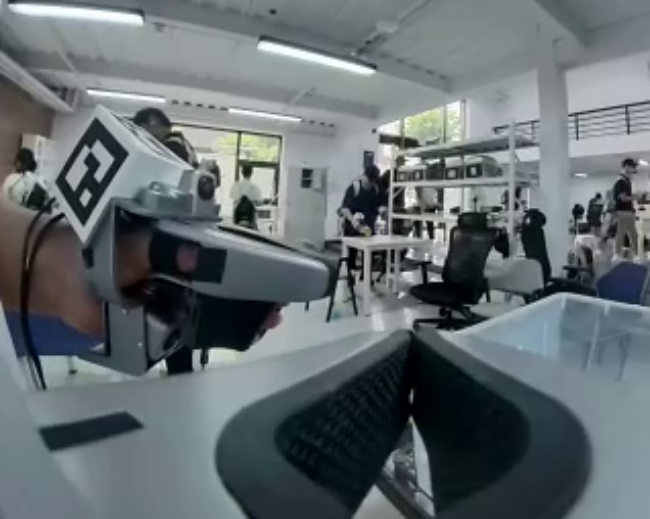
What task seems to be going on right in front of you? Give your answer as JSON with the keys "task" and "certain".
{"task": "someone is operating a hand-held gripper device over a white table, but the exact goal isn't clear", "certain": false}
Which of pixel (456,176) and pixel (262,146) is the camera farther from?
Pixel (262,146).
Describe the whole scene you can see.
You are in a bright, open workspace with white walls, ceiling lights and large windows, where several people are standing around in the background. Close to you, on the left, a person's arm is working a grey device with a black-and-white marker cube on it, above a white table with a clear-sided bin to the right. Further back there are black office chairs, a small white table and a white shelving unit with boxes on it.
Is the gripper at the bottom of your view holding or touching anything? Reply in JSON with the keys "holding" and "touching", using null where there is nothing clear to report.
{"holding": null, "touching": null}
